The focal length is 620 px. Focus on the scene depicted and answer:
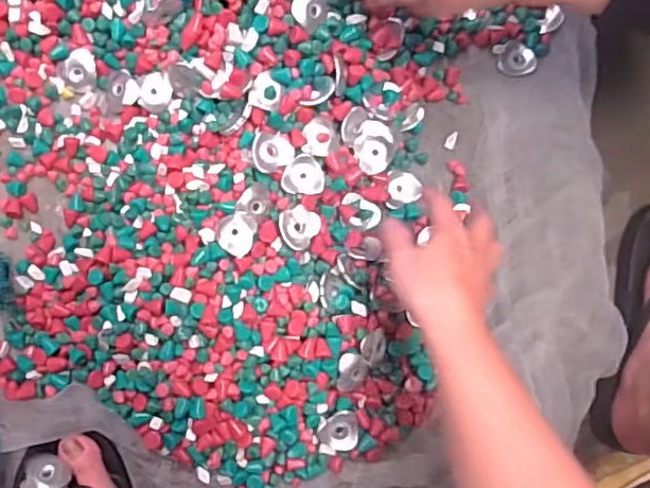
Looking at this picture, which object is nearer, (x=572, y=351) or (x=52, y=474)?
(x=52, y=474)

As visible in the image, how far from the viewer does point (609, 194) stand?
0.652m

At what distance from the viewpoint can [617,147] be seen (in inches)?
25.50

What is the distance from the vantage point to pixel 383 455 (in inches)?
21.38

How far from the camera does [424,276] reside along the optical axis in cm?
43.1

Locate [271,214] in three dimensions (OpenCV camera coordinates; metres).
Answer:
(-0.046, -0.025, 0.532)

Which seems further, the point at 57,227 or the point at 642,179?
the point at 642,179

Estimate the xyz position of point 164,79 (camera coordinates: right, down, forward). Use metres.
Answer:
(-0.140, -0.144, 0.532)

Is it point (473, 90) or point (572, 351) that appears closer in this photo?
point (572, 351)

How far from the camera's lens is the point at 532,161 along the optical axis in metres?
0.592

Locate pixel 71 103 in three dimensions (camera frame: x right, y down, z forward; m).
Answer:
(-0.224, -0.125, 0.528)

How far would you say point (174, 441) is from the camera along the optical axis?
493 millimetres

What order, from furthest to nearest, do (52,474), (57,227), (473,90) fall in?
(473,90) > (57,227) > (52,474)

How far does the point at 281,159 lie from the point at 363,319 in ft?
0.502

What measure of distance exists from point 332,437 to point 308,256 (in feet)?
0.516

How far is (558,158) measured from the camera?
58.2cm

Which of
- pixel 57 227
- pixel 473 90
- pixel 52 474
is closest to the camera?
pixel 52 474

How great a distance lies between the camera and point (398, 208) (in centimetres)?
58.8

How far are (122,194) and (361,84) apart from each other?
23.0 cm

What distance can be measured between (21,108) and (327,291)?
0.311 metres

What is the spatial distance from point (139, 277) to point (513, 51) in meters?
0.413

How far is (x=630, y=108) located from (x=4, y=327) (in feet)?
2.027

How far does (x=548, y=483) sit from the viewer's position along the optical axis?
0.349 m
